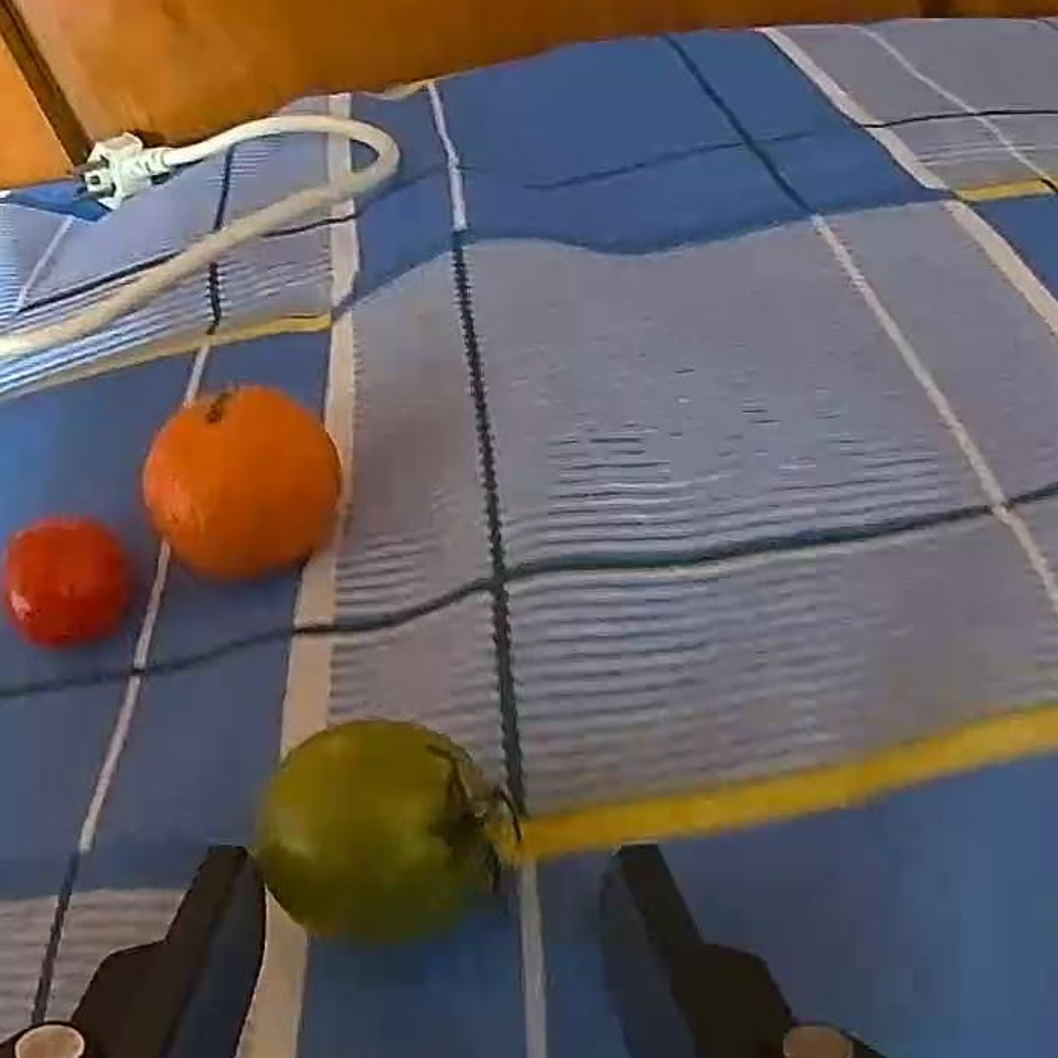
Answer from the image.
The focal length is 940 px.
Packing a shelf left to right in the order shown in the photo, does the red tomato at column 66, row 576 go in after or before the green fruit at column 378, row 822? -> Before
If the red tomato at column 66, row 576 were pushed a little toward the right edge of the frame, would it get farther from the centre? -> No
In a top-to-bottom list of what's in the photo, would the orange at column 242, row 472 be placed after the green fruit at column 378, row 822? -> No
Suppose the photo is turned upside down. Does the red tomato at column 66, row 576 end up nearer the bottom than the green fruit at column 378, row 822? -> Yes
